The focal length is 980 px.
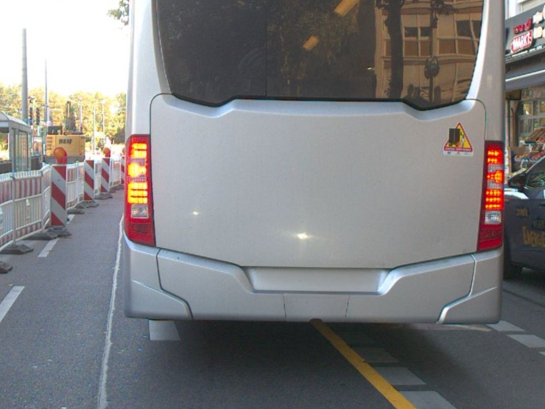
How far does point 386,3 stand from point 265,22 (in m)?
0.78

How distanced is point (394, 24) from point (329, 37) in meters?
0.43

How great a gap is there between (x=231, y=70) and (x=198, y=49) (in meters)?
0.24

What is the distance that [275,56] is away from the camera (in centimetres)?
626

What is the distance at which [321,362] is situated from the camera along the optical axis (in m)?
6.85

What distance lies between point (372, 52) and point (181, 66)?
1233 mm

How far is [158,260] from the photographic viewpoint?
6.25 metres

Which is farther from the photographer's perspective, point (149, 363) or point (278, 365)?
point (278, 365)

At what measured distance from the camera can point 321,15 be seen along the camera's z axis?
20.5 ft

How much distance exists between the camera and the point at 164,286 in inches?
247

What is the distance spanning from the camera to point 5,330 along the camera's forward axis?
318 inches

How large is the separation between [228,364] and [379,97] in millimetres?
1871

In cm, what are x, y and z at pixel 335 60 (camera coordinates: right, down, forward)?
(41, -89, 634)

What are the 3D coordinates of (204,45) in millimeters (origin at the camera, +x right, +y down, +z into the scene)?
(-431, -966, 6221)

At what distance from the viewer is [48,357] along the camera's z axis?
280 inches

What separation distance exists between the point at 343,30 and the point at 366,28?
155 mm

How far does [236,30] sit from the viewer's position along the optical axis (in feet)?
20.5

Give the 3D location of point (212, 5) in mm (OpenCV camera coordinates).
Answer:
(-383, -1209, 6206)

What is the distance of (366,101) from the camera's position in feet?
20.9
